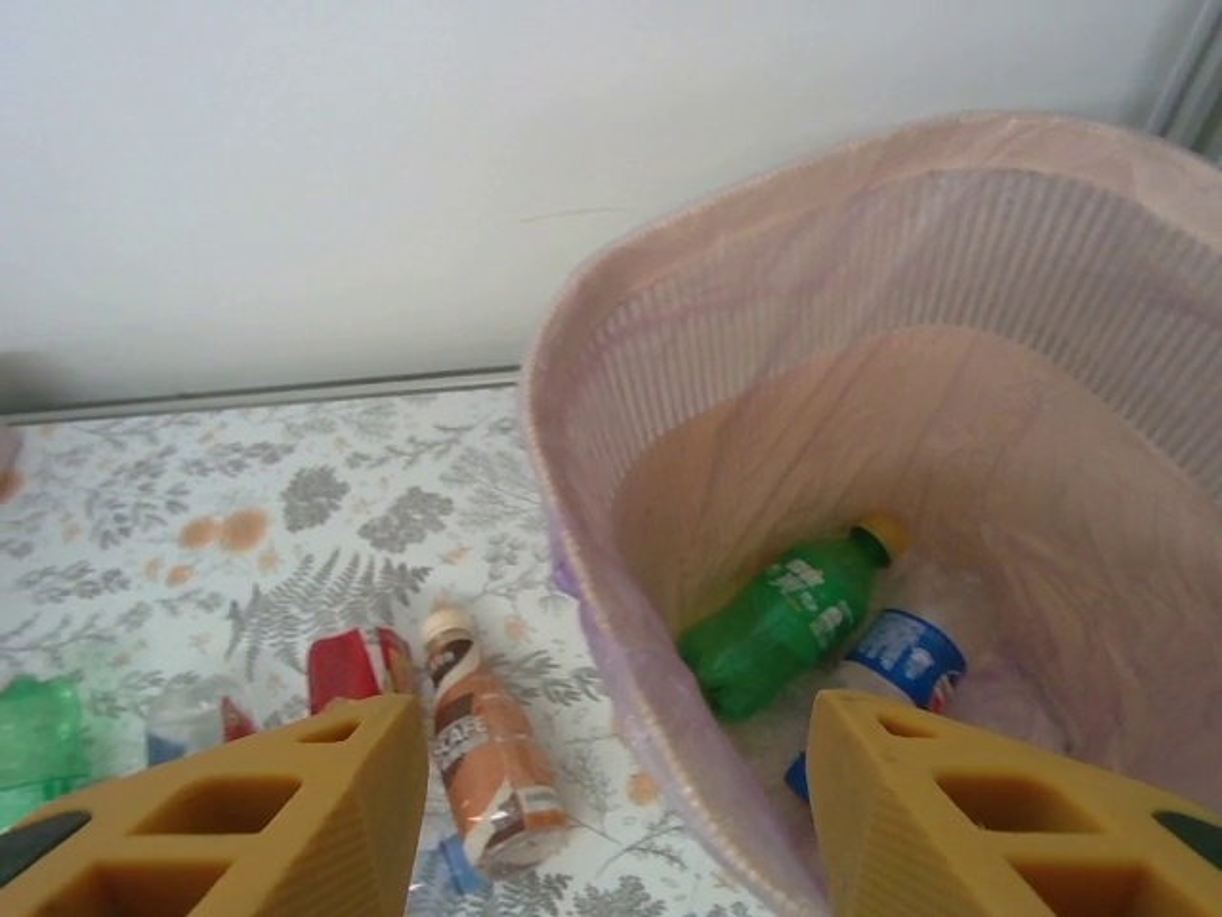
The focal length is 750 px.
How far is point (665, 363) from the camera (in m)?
0.31
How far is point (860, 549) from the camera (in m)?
0.47
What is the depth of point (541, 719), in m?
0.48
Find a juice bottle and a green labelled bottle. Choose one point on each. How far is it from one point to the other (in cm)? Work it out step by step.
Juice bottle: pixel (493, 768), depth ≈ 40.8 cm
Green labelled bottle: pixel (799, 610), depth ≈ 42.6 cm
Difference across the image ≈ 18.9 cm
Depth difference = 42.6 − 40.8 = 1.8 cm
Straight-line distance = √(difference across the image² + depth difference²) = √(18.9² + 1.8²) = 19.0 cm
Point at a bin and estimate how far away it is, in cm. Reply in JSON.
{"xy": [948, 325], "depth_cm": 35.0}
